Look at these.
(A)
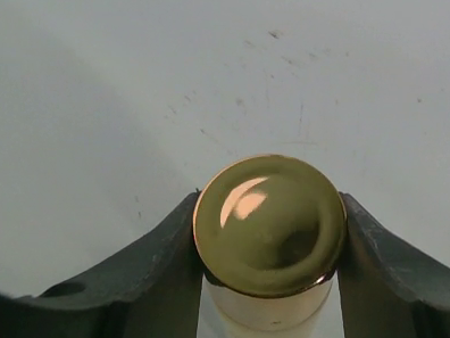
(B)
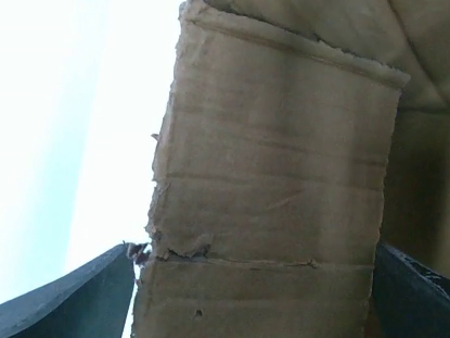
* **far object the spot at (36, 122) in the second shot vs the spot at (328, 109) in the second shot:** The spot at (36, 122) in the second shot.
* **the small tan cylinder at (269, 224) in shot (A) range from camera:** 10.2 cm.
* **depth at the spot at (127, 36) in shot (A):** 35.0 cm.
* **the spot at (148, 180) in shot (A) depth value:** 29.1 cm.
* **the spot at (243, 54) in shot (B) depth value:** 11.4 cm.
